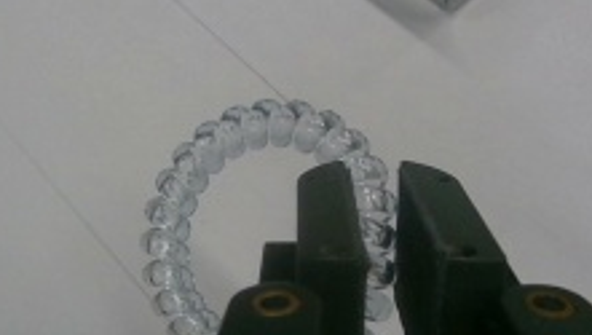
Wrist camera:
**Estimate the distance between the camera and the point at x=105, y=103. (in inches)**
9.9 inches.

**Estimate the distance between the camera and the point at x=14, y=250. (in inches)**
9.0 inches.

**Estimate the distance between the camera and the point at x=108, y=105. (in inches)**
9.9 inches.

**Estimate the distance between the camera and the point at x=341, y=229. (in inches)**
3.3 inches.

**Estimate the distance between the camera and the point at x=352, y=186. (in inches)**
3.8 inches.

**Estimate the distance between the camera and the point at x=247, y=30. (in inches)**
10.2 inches.

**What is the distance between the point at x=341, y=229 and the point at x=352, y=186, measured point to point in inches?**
0.6 inches.

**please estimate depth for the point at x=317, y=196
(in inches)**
3.7 inches.

